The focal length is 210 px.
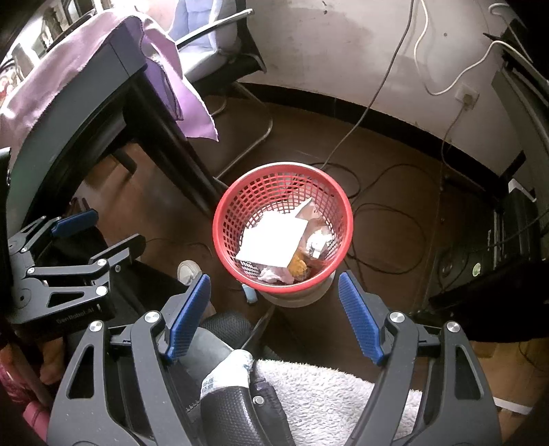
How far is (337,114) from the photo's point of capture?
0.934 meters

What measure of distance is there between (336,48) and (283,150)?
53.3 centimetres

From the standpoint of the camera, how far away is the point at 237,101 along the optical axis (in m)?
1.121

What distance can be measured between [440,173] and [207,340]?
106.3cm

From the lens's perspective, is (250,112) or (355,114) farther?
(250,112)

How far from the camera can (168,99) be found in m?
0.253

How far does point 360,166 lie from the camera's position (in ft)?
2.687

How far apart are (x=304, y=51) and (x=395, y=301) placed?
41.84 inches

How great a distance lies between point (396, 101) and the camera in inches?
27.71

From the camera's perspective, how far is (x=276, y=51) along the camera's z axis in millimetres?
768

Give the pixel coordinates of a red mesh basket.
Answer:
(281,168)

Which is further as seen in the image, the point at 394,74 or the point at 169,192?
the point at 169,192

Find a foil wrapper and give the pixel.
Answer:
[317,245]

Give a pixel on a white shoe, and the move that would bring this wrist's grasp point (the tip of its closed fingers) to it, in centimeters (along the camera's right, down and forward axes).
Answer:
[188,269], offset (-32.1, 14.3, 58.4)

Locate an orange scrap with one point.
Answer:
(297, 266)

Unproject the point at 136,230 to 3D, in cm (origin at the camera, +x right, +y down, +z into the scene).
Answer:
(-68.7, 4.7, 87.8)

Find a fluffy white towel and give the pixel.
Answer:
[329,394]

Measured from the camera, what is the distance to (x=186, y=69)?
1.514 ft

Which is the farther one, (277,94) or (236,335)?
(277,94)

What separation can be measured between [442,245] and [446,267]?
12.1 centimetres

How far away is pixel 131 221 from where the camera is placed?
2.974ft

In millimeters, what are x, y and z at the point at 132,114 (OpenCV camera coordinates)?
(-216, -161, 235)
